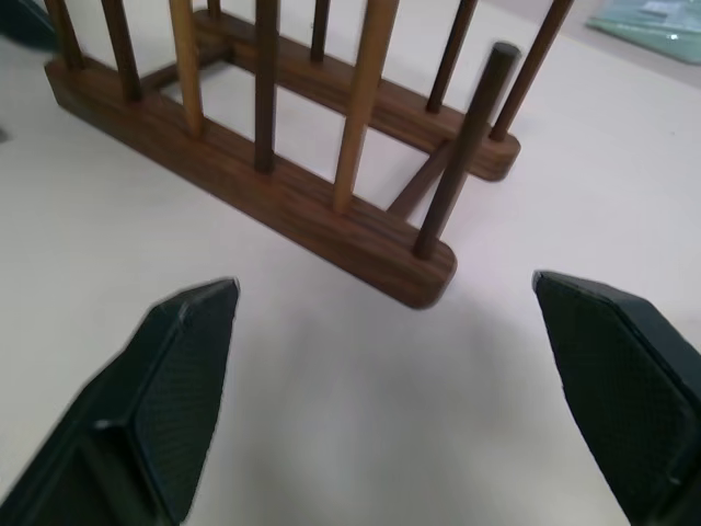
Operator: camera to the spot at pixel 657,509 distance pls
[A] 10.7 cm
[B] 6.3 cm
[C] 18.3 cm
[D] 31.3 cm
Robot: B
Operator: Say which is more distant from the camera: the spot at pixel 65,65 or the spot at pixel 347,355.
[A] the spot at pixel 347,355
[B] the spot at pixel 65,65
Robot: B
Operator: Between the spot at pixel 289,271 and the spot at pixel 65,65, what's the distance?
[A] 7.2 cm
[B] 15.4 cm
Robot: B
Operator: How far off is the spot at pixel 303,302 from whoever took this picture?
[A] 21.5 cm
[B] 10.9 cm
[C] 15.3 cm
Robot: C
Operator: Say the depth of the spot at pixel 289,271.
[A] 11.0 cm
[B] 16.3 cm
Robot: B
